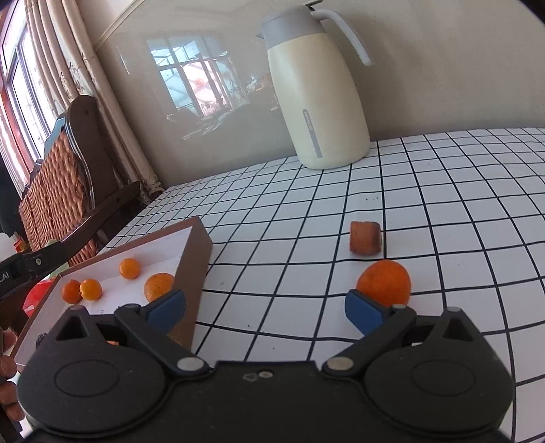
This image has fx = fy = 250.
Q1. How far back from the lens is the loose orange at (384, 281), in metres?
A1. 0.144

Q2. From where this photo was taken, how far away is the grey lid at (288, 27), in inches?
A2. 11.0

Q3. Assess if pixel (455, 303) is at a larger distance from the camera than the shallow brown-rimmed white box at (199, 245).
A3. no

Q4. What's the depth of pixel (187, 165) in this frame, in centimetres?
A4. 66.9

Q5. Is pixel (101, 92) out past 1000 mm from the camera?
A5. no

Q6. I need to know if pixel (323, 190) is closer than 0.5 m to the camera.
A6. yes

